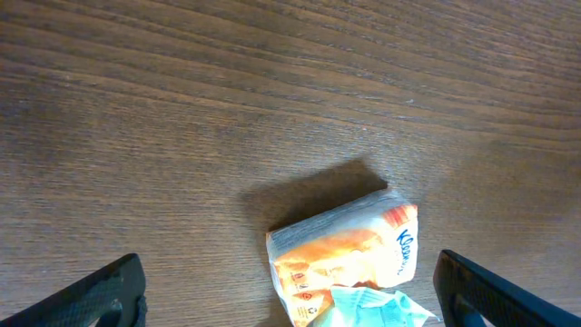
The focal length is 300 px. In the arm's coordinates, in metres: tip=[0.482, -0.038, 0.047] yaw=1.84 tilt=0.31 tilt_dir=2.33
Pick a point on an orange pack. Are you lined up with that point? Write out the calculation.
Orange pack: pixel (349, 250)
Spot straight below the gripper: (258, 198)
Error right in the image ~ 0.038 m
Error up in the image ~ -0.019 m
Image right, in the arm's axes = (cos(yaw), sin(yaw)) = (cos(1.84), sin(1.84)) = (-0.266, 0.964)
Image up, in the arm's axes = (-sin(yaw), cos(yaw)) = (-0.964, -0.266)
Move = error right * image right + error up * image up = 0.038 * (-0.266, 0.964) + (-0.019) * (-0.964, -0.266) = (0.008, 0.042) m
Target = tip + move = (0.482, -0.038) + (0.008, 0.042) = (0.490, 0.004) m
Length of the move = sqrt(0.008**2 + 0.042**2) = 0.043 m
Lined up (within 0.02 m)? 0.043 >= 0.02, so no
